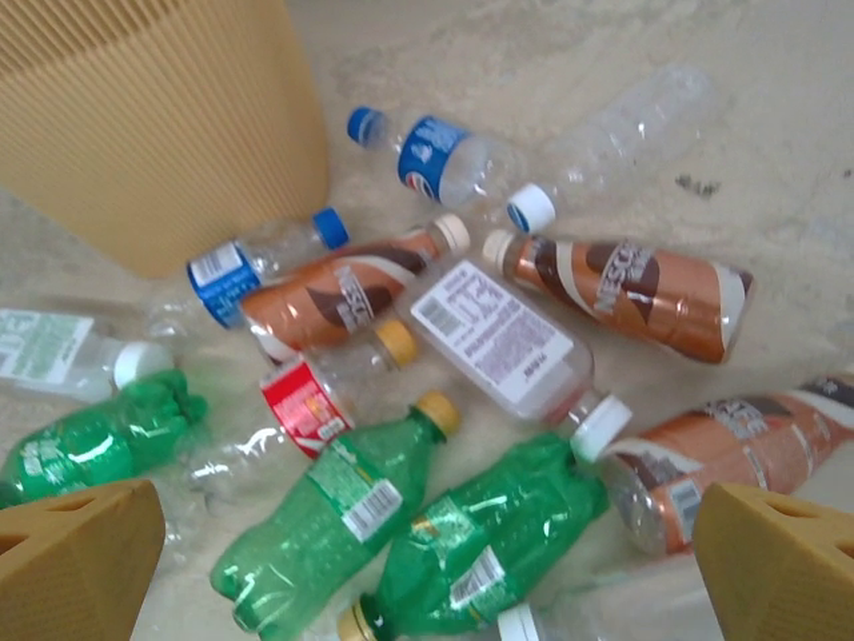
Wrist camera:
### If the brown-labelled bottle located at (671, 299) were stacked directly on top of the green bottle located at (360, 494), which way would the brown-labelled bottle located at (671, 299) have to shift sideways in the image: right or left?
left

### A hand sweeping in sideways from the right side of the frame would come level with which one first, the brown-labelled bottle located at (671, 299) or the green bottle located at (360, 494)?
the brown-labelled bottle

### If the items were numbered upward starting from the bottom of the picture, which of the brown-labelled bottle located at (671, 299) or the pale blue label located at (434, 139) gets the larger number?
the pale blue label

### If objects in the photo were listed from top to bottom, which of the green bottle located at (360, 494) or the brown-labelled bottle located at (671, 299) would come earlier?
the brown-labelled bottle

